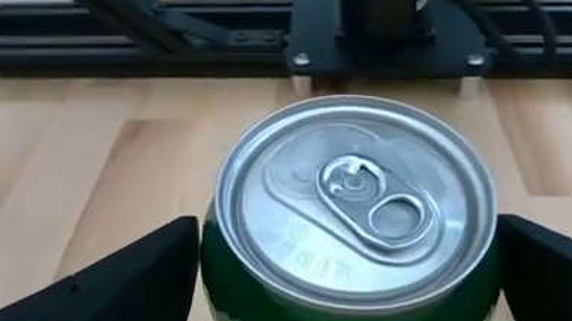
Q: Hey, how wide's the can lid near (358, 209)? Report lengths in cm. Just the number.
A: 5.4
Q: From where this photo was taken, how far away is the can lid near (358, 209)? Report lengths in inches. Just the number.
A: 3.6
